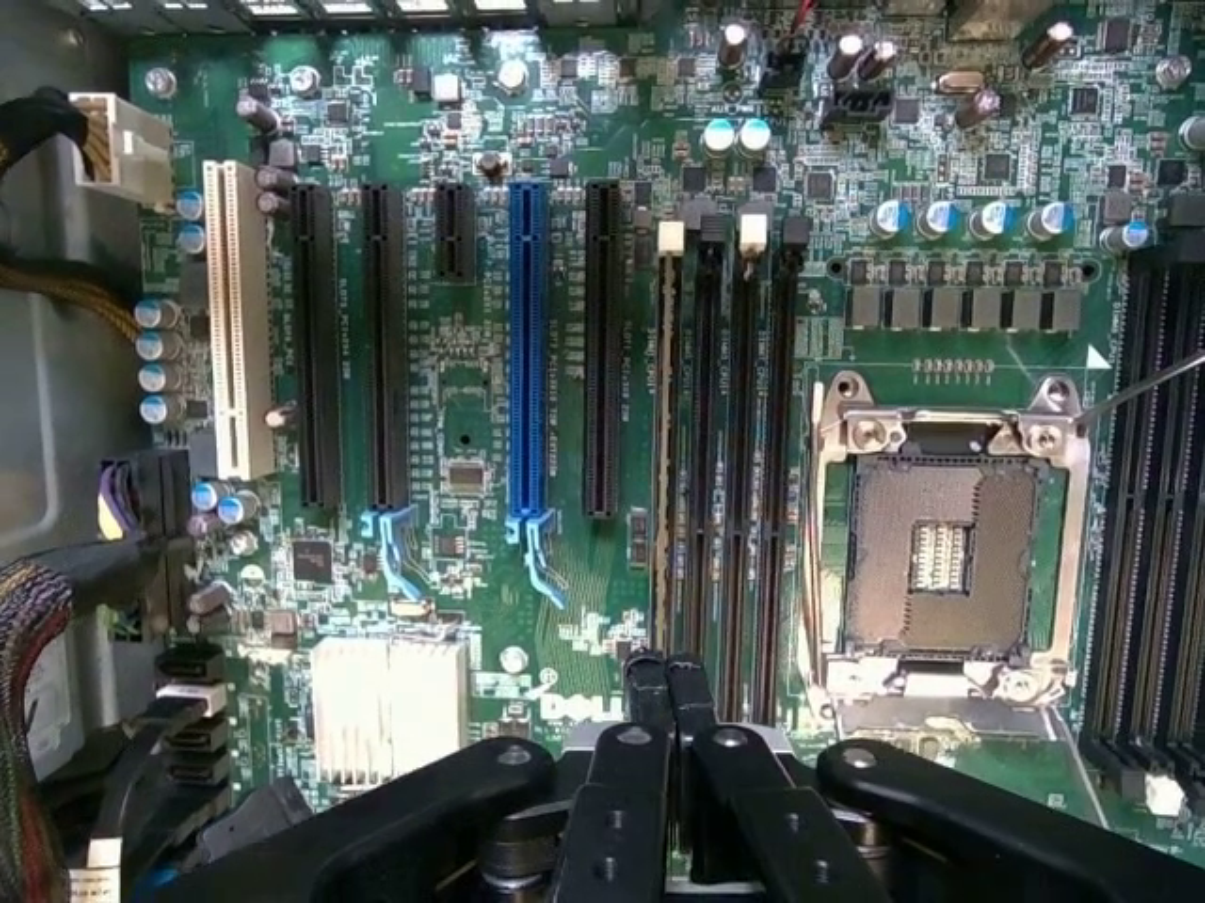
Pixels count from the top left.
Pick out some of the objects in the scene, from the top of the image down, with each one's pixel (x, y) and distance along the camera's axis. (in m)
multicolored cable bundle: [34, 104], 0.156 m
white power connector: [138, 168], 0.194 m
green computer motherboard: [605, 296], 0.197 m
black power connector: [157, 480], 0.206 m
multicolored cable bundle: [117, 516], 0.183 m

